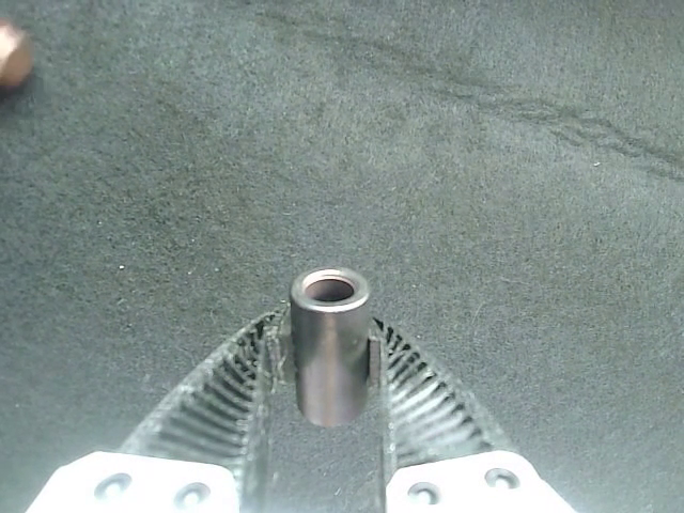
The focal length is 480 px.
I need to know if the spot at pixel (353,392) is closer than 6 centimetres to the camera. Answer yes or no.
no
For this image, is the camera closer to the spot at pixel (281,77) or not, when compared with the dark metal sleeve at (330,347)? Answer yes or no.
no
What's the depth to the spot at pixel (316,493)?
about 18.2 centimetres
